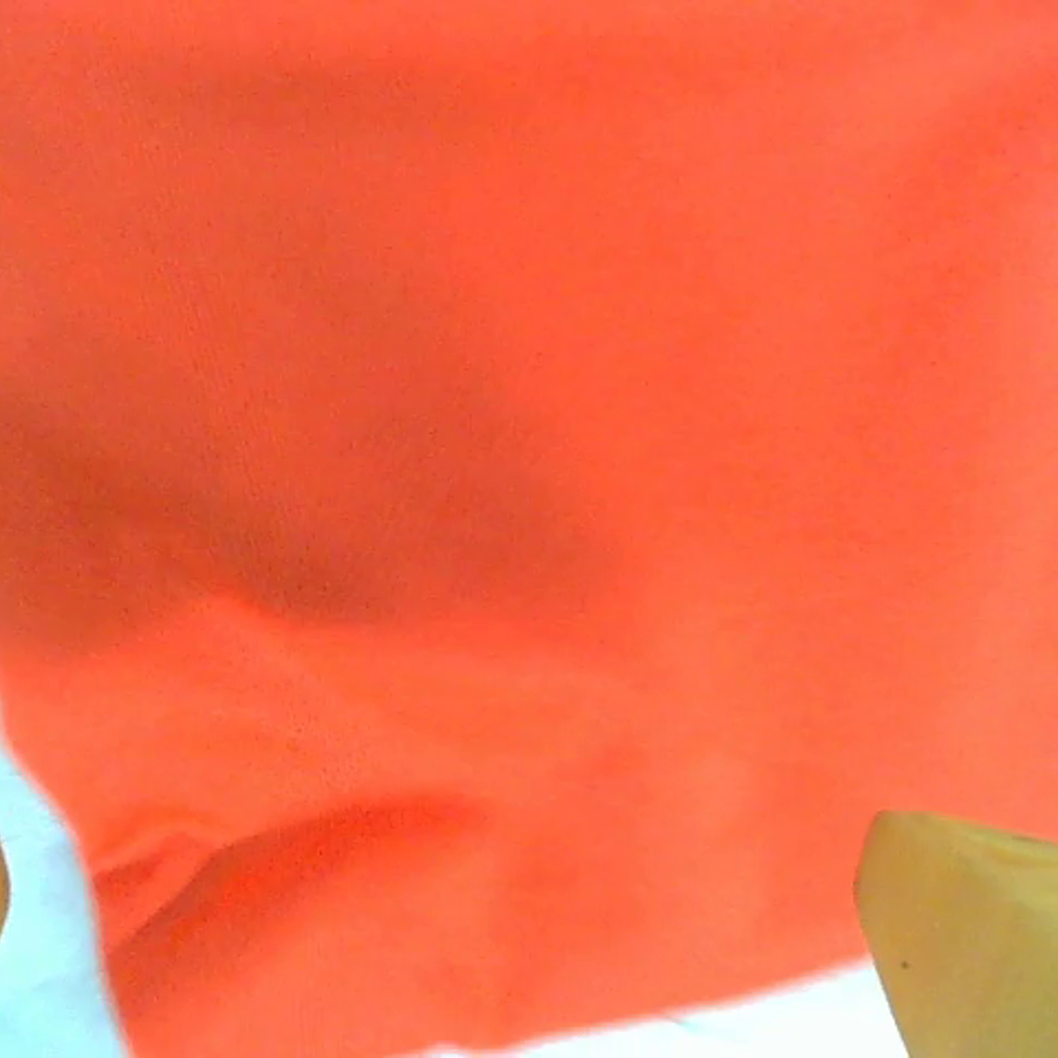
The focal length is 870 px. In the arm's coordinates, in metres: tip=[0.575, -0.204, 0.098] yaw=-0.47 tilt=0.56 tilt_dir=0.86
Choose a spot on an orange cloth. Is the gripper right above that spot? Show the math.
Orange cloth: at (521, 461)
Where the gripper would land: (374, 751)
Gap right in the image: about 0.029 m
Gap up in the image: about 0.056 m
Image right, in the arm's axes = (cos(yaw), sin(yaw)) = (cos(-0.47), sin(-0.47)) = (0.892, -0.453)
Image up, in the arm's axes = (-sin(yaw), cos(yaw)) = (0.453, 0.892)
Move = gap right * image right + gap up * image up = 0.029 * (0.892, -0.453) + 0.056 * (0.453, 0.892) = (0.051, 0.037) m
Target = tip + move = (0.575, -0.204) + (0.051, 0.037) = (0.626, -0.167) m
Distance to move = sqrt(0.051^2 + 0.037^2) = 0.063 m
Lined up (within 0.02 m)? 0.063 >= 0.02, so no
